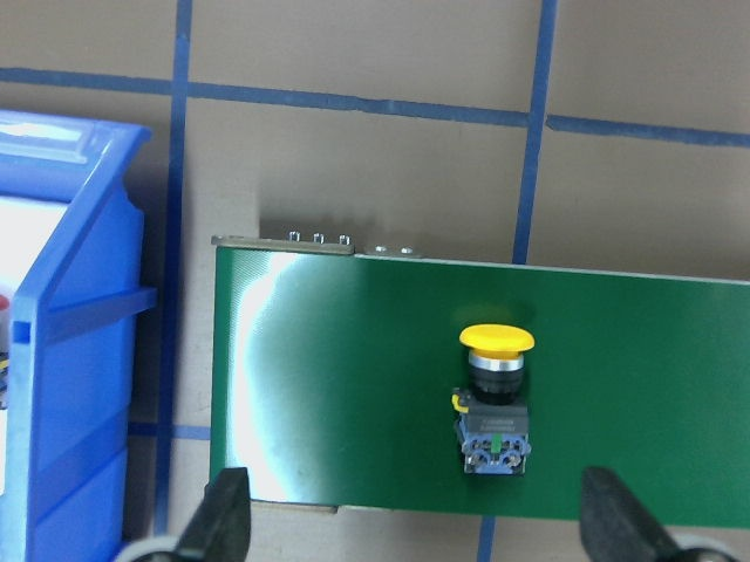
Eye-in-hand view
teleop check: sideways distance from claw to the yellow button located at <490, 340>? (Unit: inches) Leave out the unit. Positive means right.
1.9
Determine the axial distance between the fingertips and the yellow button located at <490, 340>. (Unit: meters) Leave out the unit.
0.142
